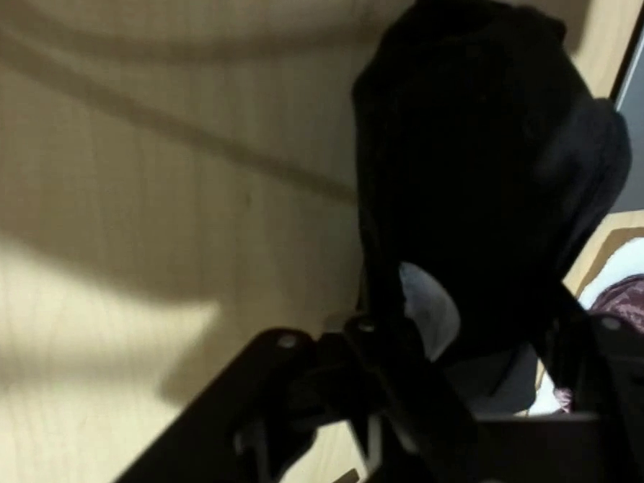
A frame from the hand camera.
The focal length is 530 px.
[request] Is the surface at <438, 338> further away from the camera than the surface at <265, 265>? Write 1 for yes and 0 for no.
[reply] 0
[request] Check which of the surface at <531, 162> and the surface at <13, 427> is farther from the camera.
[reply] surface at <13, 427>
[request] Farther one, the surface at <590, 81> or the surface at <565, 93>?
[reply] surface at <590, 81>
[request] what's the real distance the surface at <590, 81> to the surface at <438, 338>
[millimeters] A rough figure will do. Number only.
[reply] 124
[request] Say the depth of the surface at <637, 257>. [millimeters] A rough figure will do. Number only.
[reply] 261
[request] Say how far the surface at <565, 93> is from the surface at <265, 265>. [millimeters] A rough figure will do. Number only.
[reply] 105
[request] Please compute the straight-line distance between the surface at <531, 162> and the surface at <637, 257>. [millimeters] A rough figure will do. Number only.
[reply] 166
